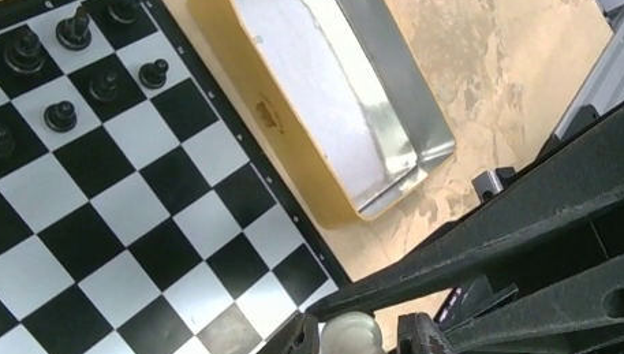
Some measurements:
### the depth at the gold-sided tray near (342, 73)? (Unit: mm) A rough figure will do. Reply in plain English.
Around 459 mm.

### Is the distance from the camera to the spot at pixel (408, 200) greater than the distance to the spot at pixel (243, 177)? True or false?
True

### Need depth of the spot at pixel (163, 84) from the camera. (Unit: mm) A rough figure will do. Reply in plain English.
Estimated at 371 mm.

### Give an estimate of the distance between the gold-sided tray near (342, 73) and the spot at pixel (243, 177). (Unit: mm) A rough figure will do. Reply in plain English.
Somewhere around 125 mm.

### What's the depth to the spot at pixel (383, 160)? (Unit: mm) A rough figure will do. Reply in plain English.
Roughly 462 mm from the viewpoint.

